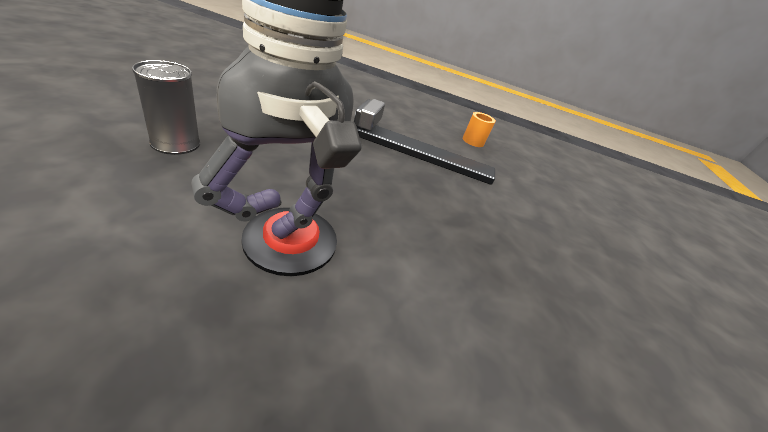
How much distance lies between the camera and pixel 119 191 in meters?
0.327

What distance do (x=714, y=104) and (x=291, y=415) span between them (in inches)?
249.00

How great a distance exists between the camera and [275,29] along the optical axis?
7.02 inches

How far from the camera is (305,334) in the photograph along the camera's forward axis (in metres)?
0.261

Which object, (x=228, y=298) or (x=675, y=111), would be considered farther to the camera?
(x=675, y=111)

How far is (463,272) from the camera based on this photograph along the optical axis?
1.173ft

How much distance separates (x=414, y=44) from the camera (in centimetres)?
495.2

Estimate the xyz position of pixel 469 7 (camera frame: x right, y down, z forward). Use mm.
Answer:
(1174, -2864, 4508)

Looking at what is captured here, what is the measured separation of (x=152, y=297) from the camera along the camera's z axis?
254 mm

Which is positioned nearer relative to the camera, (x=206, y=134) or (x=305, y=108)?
(x=305, y=108)

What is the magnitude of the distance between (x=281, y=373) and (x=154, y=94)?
31.3 cm

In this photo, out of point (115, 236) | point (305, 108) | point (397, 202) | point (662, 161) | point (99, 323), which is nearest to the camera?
point (305, 108)

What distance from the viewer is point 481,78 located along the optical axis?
4756mm

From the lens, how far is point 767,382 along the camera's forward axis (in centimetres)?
34.2

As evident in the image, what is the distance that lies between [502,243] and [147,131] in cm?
46.9

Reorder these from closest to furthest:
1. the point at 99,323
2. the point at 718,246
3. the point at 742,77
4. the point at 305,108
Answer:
the point at 305,108
the point at 99,323
the point at 718,246
the point at 742,77

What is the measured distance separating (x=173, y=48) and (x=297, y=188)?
0.480m

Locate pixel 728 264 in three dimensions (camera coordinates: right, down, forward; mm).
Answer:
(539, 76, 513)

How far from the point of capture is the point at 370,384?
0.244 m

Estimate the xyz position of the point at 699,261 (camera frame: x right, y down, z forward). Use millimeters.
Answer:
(479, 69, 499)

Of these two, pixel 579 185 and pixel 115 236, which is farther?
pixel 579 185

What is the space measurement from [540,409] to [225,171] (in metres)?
0.301

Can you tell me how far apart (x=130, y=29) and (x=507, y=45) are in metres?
5.008
